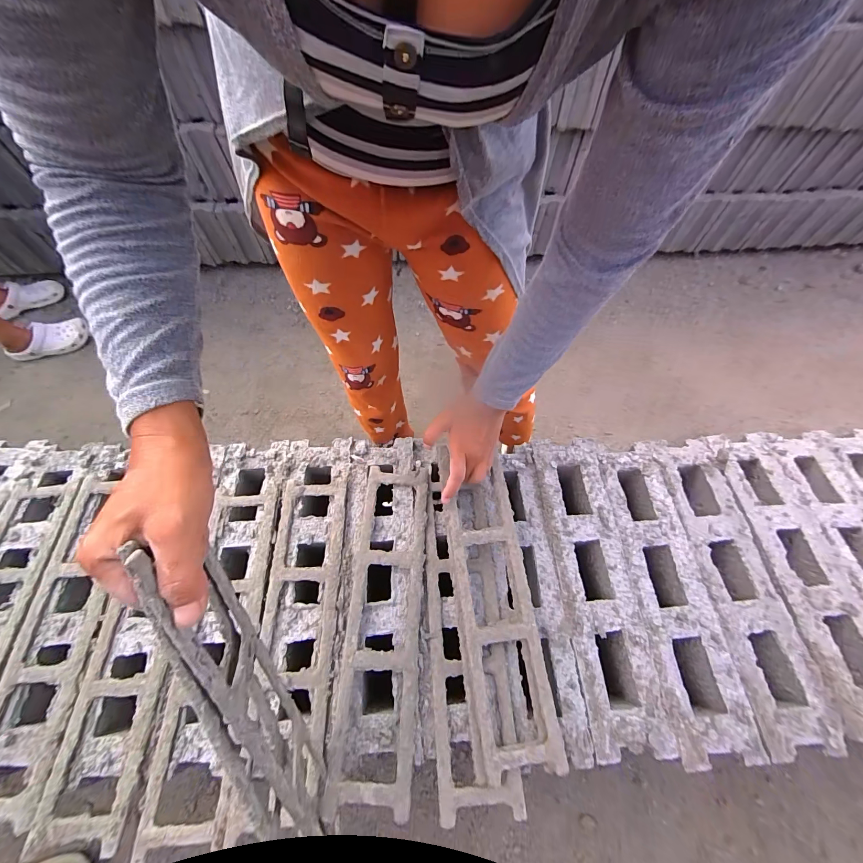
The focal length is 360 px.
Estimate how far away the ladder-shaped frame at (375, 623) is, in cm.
45.9
